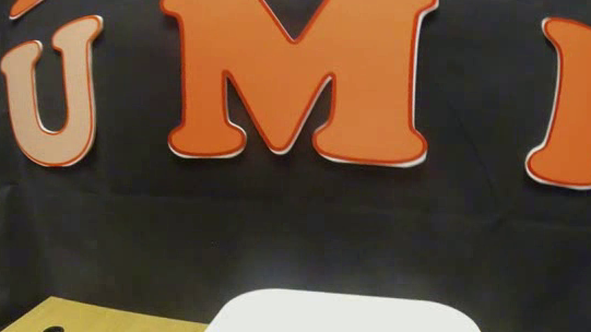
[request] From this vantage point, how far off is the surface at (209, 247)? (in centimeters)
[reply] 50.3
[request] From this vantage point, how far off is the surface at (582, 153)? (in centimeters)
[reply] 36.5
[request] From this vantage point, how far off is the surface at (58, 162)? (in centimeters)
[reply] 50.3
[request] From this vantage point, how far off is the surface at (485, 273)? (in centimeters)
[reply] 44.7
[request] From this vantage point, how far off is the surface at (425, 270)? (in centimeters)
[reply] 46.0
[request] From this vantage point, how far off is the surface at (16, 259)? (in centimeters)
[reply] 59.3
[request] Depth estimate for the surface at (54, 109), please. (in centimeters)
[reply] 47.6
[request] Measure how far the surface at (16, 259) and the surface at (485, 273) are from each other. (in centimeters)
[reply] 95.1
